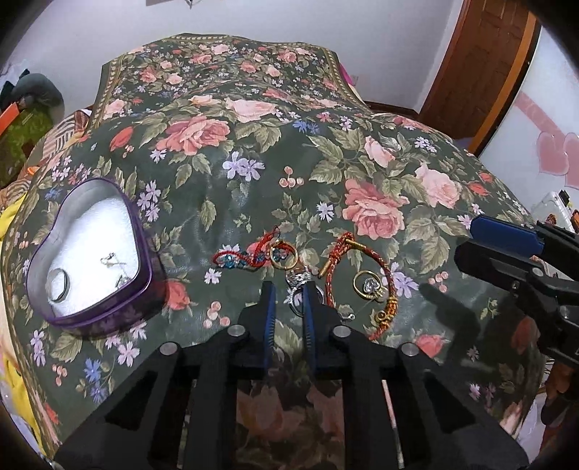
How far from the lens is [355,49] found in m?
1.135

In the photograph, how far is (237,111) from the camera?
7.48 inches

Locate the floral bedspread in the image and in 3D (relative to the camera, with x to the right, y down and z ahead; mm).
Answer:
(253,174), at (-25, -40, 148)

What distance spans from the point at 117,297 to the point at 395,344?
0.153 meters

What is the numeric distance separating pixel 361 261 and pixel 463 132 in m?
1.890

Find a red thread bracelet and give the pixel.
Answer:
(246, 259)

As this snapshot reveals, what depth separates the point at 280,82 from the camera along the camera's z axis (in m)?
0.466

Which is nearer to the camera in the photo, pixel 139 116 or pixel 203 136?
pixel 203 136

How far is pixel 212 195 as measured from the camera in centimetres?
14.0

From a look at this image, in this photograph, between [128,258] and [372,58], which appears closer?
[128,258]

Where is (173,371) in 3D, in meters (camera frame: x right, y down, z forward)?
(-0.037, 0.044, 0.052)

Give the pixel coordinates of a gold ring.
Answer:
(286,255)

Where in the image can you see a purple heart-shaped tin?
(91,320)

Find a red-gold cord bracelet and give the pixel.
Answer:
(391,303)

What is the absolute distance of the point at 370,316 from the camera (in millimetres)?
122

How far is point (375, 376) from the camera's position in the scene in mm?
52

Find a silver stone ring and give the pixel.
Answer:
(299,279)

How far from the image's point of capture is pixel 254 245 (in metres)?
0.139

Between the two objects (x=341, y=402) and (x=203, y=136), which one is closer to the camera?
(x=341, y=402)

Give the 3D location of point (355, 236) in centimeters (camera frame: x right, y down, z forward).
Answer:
(4.6, 0.3, 15.4)

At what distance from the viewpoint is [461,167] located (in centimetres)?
16.4

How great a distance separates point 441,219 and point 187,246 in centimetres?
18.3

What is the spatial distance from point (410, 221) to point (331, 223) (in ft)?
0.205
